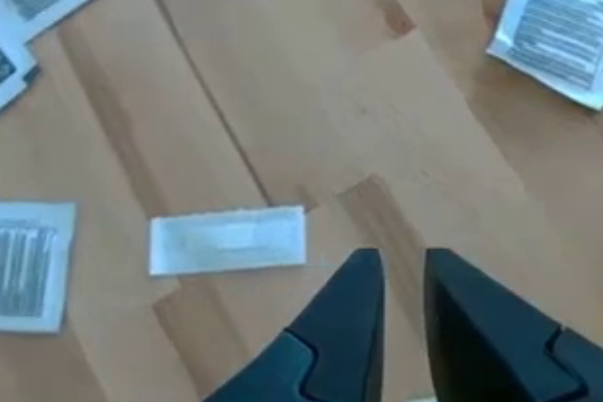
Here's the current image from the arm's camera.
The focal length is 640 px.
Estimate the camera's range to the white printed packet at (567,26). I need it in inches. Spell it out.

Ten inches.

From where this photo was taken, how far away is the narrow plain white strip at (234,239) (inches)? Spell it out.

Ten inches.

